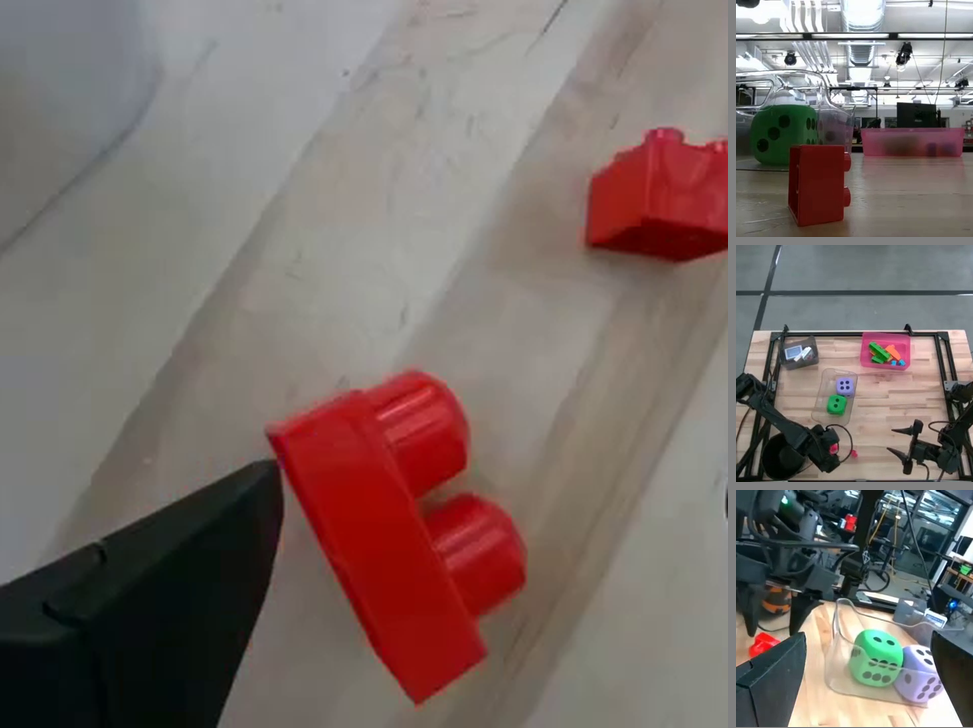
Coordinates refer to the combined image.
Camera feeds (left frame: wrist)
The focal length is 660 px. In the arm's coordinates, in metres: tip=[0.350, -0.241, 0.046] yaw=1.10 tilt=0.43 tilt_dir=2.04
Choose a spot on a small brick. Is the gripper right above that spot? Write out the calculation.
Small brick: at (676, 197)
Spot straight below the gripper: (470, 464)
Offset right in the image ≈ 0.047 m
Offset up in the image ≈ 0.057 m
Image right, in the arm's axes = (cos(yaw), sin(yaw)) = (cos(1.10), sin(1.10)) = (0.454, 0.891)
Image up, in the arm's axes = (-sin(yaw), cos(yaw)) = (-0.891, 0.454)
Move = offset right × image right + offset up × image up = 0.047 × (0.454, 0.891) + 0.057 × (-0.891, 0.454) = (-0.029, 0.068) m
New position = tip + move = (0.350, -0.241) + (-0.029, 0.068) = (0.321, -0.173) m
Length of the move = √((-0.029)² + 0.068²) = 0.074 m
Lined up (within 0.02 m)? 0.074 ≥ 0.02, so no
